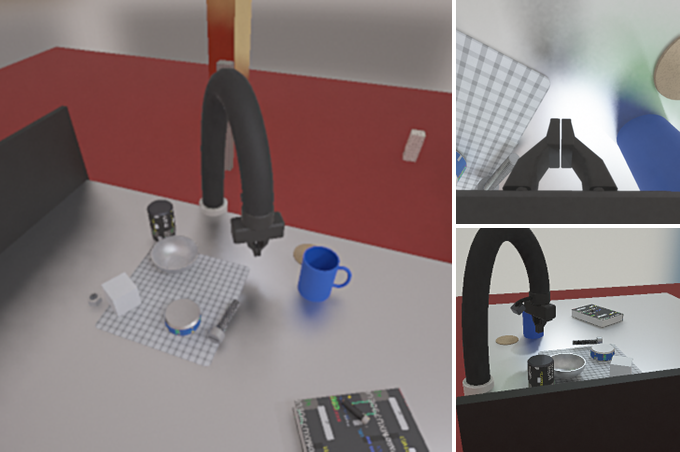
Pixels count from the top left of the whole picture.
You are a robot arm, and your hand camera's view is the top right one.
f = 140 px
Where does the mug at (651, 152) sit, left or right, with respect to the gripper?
Right

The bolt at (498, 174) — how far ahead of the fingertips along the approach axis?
Approximately 4 centimetres

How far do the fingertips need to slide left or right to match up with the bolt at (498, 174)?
Left: 10 centimetres

